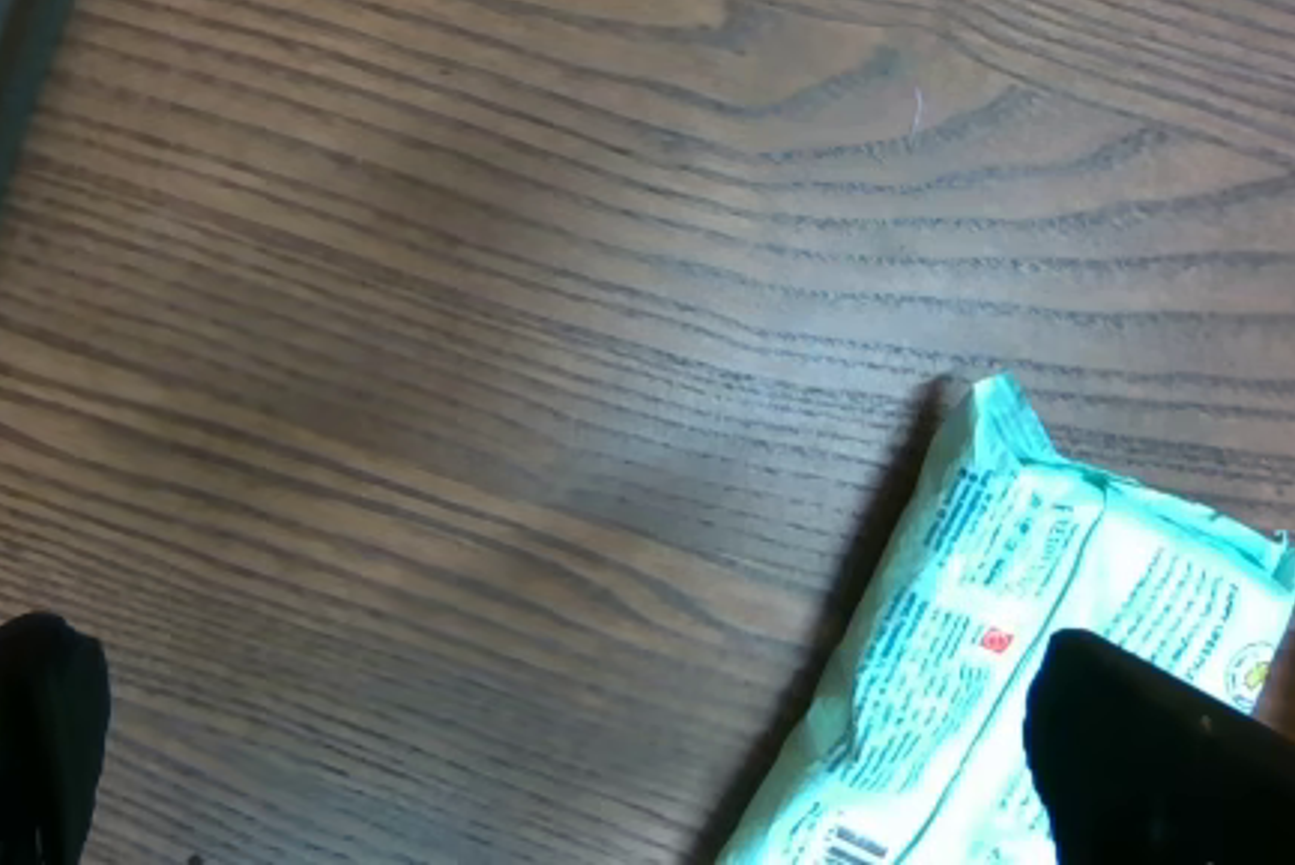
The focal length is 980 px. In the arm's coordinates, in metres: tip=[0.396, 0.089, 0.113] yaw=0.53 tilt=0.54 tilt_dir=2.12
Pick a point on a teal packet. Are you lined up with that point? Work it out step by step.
Teal packet: pixel (1042, 549)
Spot straight below the gripper: (559, 527)
Error right in the picture ≈ 0.091 m
Error up in the picture ≈ 0.000 m
Picture right, in the arm's axes = (cos(yaw), sin(yaw)) = (cos(0.53), sin(0.53)) = (0.863, 0.506)
Picture up, in the arm's axes = (-sin(yaw), cos(yaw)) = (-0.506, 0.863)
Move = error right · picture right + error up · picture up = 0.091 · (0.863, 0.506) + 0.000 · (-0.506, 0.863) = (0.079, 0.046) m
Target = tip + move = (0.396, 0.089) + (0.079, 0.046) = (0.475, 0.135) m
Distance to move = √(0.079² + 0.046²) = 0.091 m
Lined up (within 0.02 m)? 0.091 ≥ 0.02, so no
